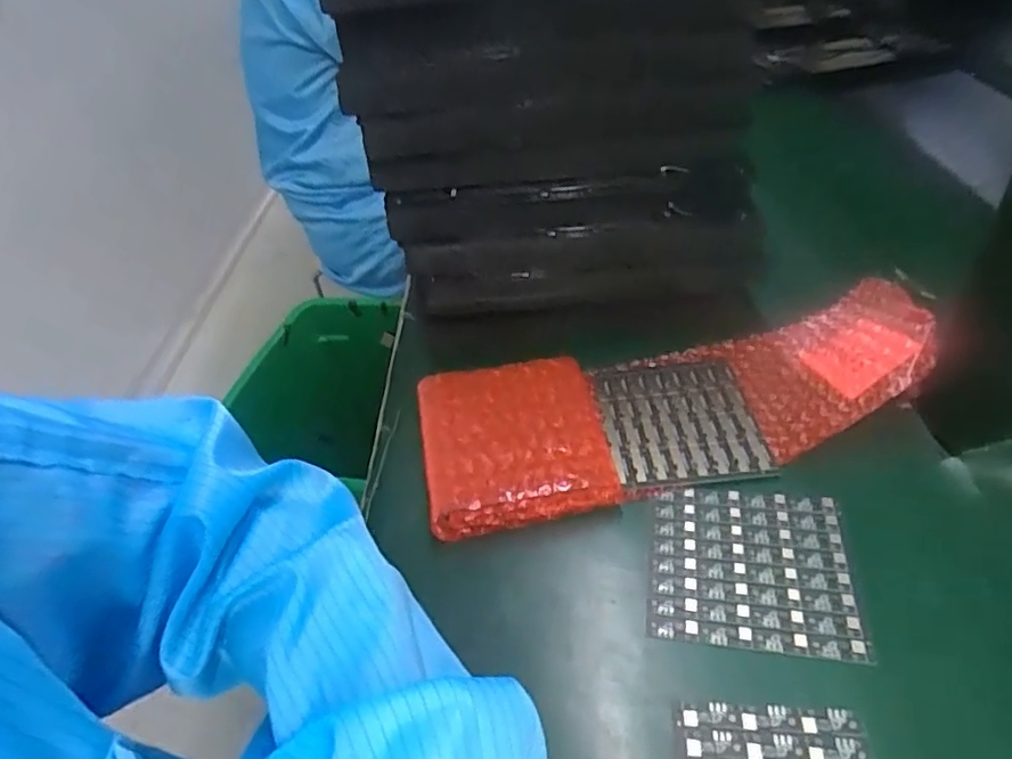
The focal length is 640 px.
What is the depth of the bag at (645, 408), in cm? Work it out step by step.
Endpoints: (423, 463), (935, 349)
Real size ≈ 34.1 cm
Size in the image = sqrt((935 - 423)^2 + (463 - 349)^2) = 525 px
Depth = focal length * real size / size in the image = 640 * 34.1 / 525 = 41.6 cm
